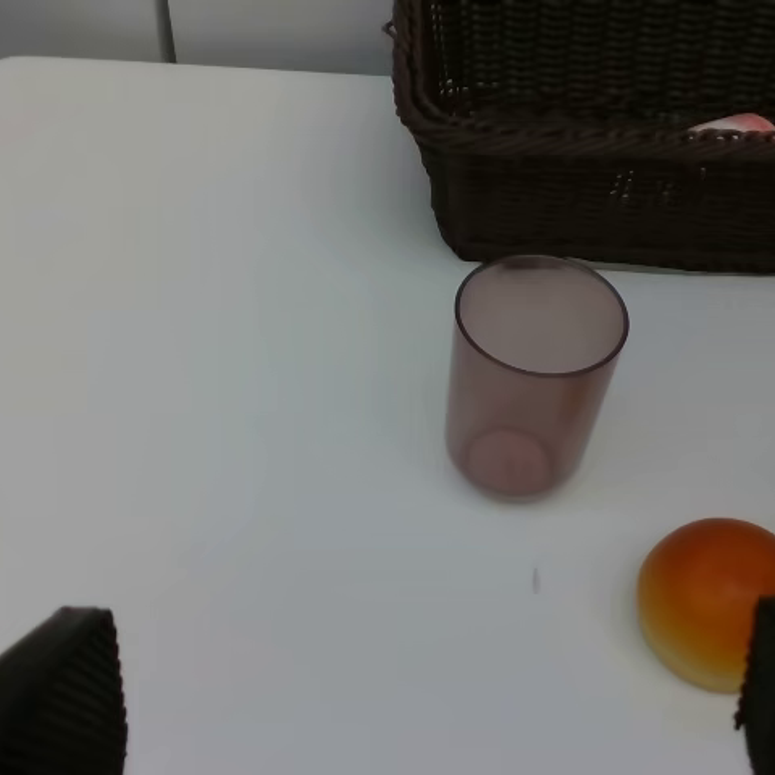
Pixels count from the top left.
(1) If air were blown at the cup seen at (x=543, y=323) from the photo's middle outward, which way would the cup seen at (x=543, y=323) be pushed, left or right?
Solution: right
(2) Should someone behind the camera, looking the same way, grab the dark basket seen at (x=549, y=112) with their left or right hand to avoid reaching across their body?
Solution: right
